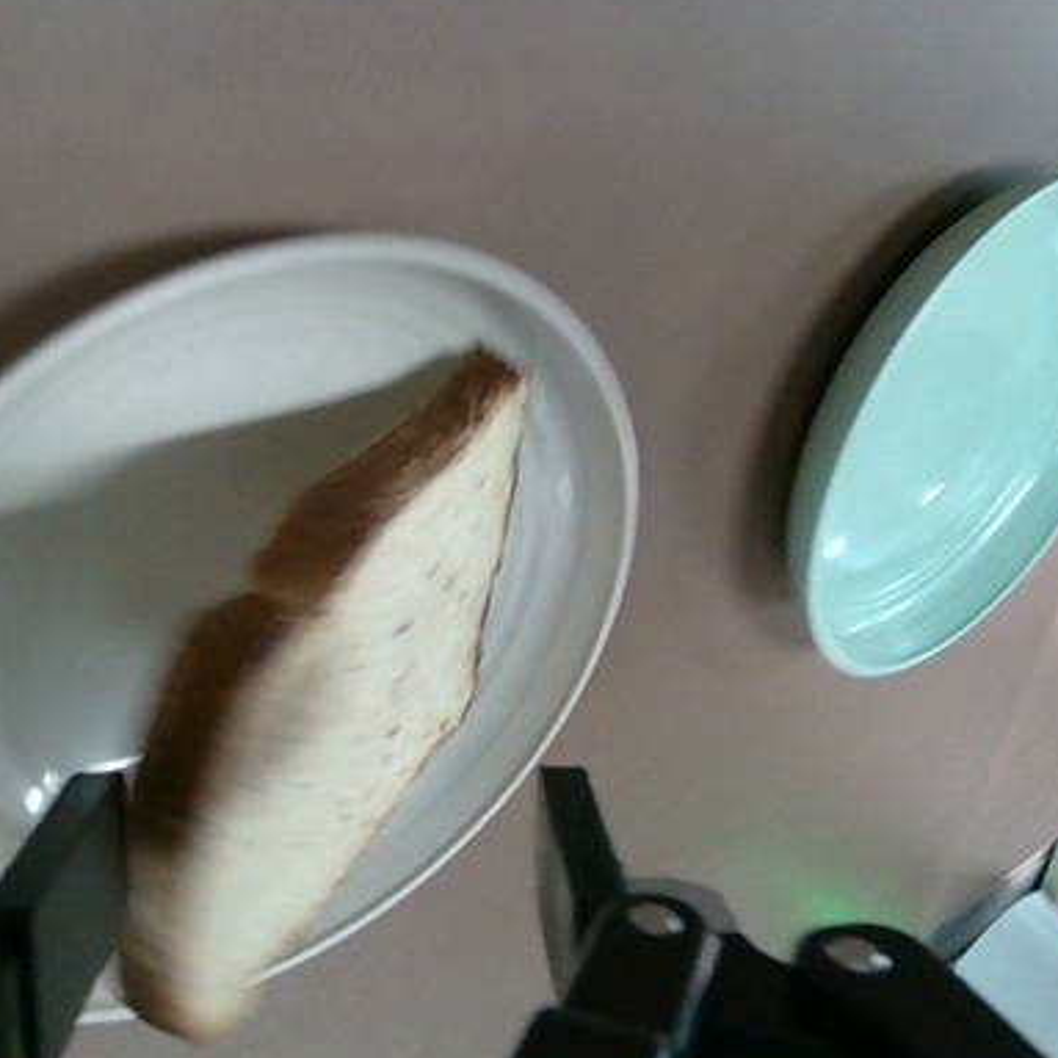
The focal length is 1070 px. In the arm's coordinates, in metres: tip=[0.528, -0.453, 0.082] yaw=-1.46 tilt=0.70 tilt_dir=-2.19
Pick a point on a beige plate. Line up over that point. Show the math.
Beige plate: at (37, 570)
Spot straight below the gripper: (312, 789)
Gap right in the picture ≈ -0.022 m
Gap up in the picture ≈ 0.003 m
Picture right, in the arm's axes = (cos(yaw), sin(yaw)) = (cos(-1.46), sin(-1.46)) = (0.111, -0.994)
Picture up, in the arm's axes = (-sin(yaw), cos(yaw)) = (0.994, 0.111)
Move = gap right × picture right + gap up × picture up = -0.022 × (0.111, -0.994) + 0.003 × (0.994, 0.111) = (0.001, 0.022) m
Goal = tip + move = (0.528, -0.453) + (0.001, 0.022) = (0.529, -0.431) m
Length of the move = √(0.001² + 0.022²) = 0.022 m
Lined up to begin with (within 0.02 m)? 0.022 ≥ 0.02, so no
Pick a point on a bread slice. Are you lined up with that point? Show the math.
Bread slice: at (352, 683)
Spot straight below the gripper: (312, 789)
Gap right in the picture ≈ 0.011 m
Gap up in the picture ≈ 0.014 m
Picture right, in the arm's axes = (cos(yaw), sin(yaw)) = (cos(-1.46), sin(-1.46)) = (0.111, -0.994)
Picture up, in the arm's axes = (-sin(yaw), cos(yaw)) = (0.994, 0.111)
Move = gap right × picture right + gap up × picture up = 0.011 × (0.111, -0.994) + 0.014 × (0.994, 0.111) = (0.015, -0.009) m
Goal = tip + move = (0.528, -0.453) + (0.015, -0.009) = (0.543, -0.462) m
Length of the move = √(0.015² + (-0.009)²) = 0.017 m
Lined up (within 0.02 m)? 0.017 < 0.02, so yes
